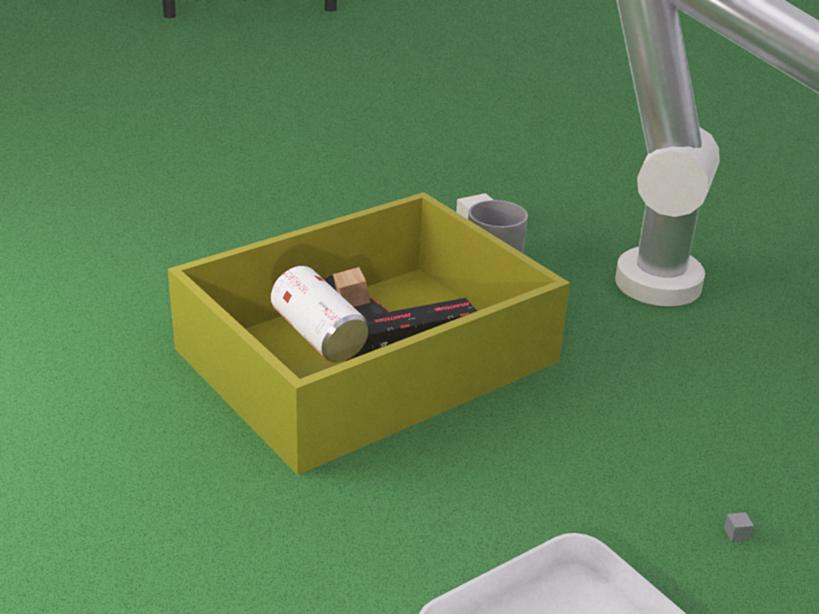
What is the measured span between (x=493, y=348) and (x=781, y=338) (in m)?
0.438

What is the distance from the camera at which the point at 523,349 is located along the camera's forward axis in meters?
1.397

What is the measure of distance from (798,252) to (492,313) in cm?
65.8

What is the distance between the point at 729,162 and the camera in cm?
201.4

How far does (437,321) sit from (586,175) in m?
0.681

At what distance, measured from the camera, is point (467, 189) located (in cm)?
187.8

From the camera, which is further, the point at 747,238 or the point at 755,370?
the point at 747,238

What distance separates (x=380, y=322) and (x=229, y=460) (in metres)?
0.248

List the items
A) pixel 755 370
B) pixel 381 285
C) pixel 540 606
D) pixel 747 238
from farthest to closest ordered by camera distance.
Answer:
pixel 747 238 > pixel 381 285 > pixel 755 370 > pixel 540 606

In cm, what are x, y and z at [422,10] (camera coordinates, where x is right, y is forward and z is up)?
(3.2, 270.4, 71.8)

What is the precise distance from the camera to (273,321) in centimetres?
150.5

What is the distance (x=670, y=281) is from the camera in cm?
157.6

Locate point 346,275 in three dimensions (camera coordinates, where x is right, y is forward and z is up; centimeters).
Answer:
(-8.2, 145.1, 4.1)

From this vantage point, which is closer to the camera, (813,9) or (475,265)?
(475,265)

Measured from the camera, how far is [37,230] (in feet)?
5.579

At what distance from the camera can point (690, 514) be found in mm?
1217

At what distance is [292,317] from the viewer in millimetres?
1323
